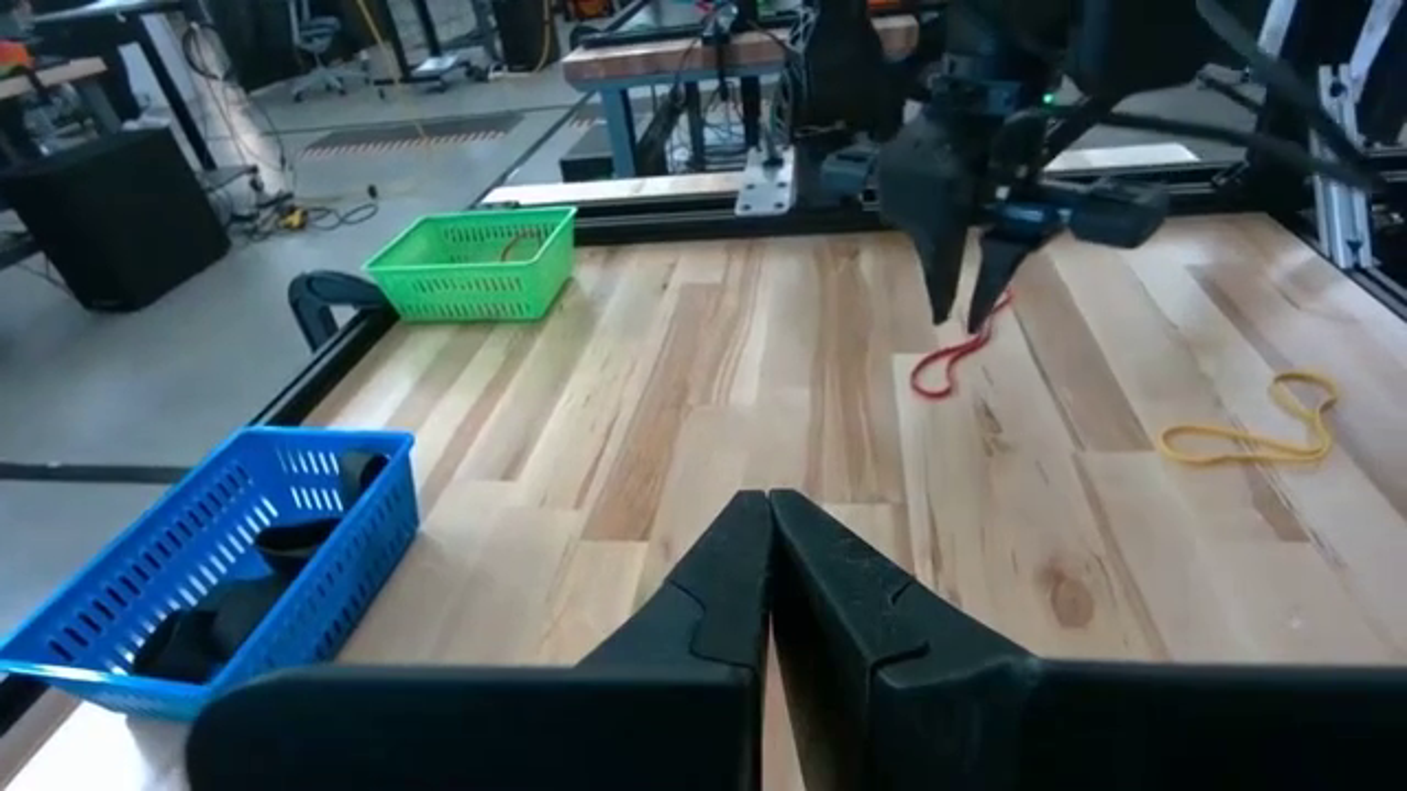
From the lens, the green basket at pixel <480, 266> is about 0.55m away.
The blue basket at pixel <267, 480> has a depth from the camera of 0.40m.
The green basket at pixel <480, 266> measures 0.16m across.
